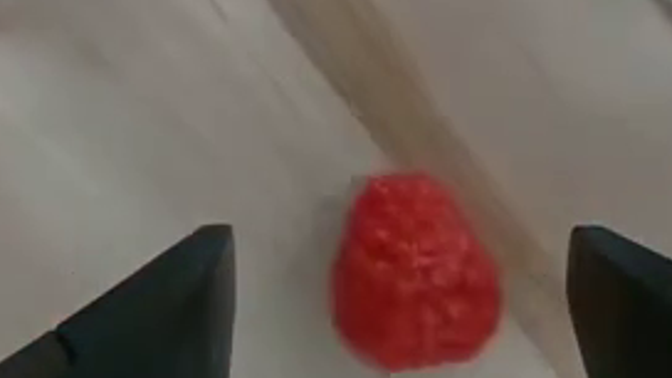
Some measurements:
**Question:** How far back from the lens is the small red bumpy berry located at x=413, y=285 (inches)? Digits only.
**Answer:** 4.0

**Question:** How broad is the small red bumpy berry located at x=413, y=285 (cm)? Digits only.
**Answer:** 2.2

